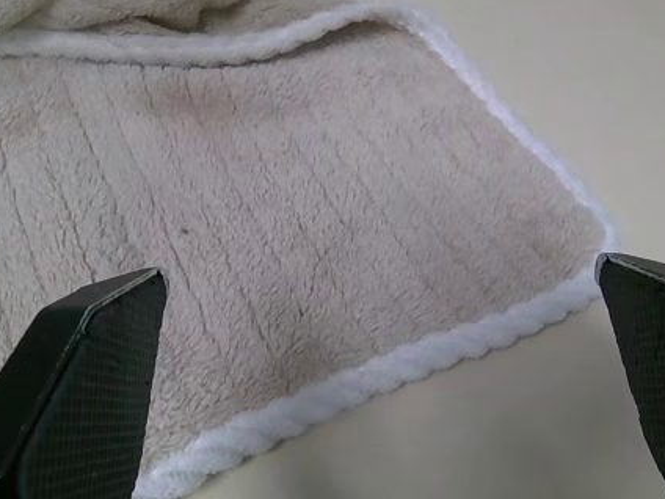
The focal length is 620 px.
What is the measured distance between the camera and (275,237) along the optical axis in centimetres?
16.4

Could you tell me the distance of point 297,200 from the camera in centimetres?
17.3

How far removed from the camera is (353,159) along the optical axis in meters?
0.186

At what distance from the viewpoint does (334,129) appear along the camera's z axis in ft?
0.635

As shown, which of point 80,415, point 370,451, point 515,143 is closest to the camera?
point 80,415

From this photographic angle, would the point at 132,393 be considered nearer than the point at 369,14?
Yes

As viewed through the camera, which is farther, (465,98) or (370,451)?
(465,98)

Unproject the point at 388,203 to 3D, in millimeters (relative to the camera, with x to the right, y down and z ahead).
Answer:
(16, -13, 177)

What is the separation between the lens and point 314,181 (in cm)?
17.8

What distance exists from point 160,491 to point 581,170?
151 mm

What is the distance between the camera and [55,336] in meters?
0.069

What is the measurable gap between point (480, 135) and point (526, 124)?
18 mm

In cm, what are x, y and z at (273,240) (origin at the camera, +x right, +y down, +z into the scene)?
(-1.6, -0.2, 16.3)

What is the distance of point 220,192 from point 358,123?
52mm

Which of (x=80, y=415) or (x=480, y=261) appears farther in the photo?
(x=480, y=261)

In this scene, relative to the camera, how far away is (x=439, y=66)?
8.64 inches

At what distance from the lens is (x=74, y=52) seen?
19.8cm

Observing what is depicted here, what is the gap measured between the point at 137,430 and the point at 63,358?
21mm

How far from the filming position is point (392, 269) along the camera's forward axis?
16.2 cm

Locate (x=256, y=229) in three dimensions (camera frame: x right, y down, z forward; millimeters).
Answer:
(-20, -5, 165)

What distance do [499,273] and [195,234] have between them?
0.081 metres

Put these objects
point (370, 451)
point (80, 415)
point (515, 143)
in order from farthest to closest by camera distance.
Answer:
point (515, 143) → point (370, 451) → point (80, 415)

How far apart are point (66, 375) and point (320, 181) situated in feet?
0.397
